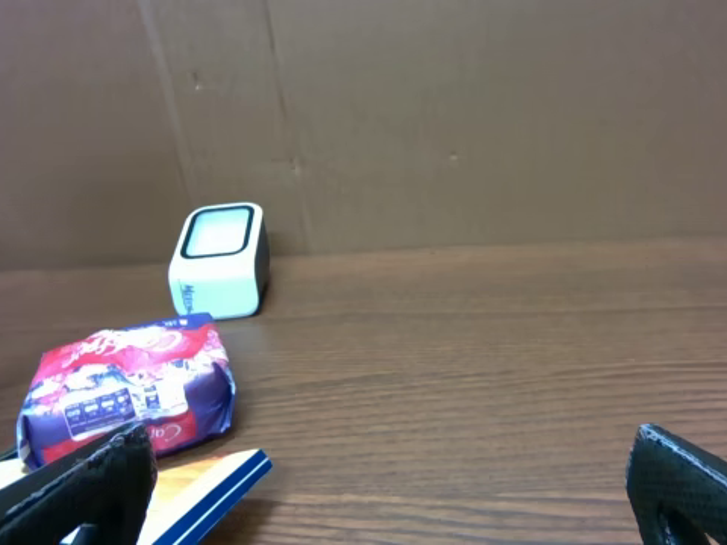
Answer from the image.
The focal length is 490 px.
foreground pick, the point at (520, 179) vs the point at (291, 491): The point at (291, 491).
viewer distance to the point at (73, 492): 0.074 m.
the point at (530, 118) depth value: 0.552 m.
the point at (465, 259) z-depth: 0.591 m.
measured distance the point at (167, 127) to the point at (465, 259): 0.400 m.
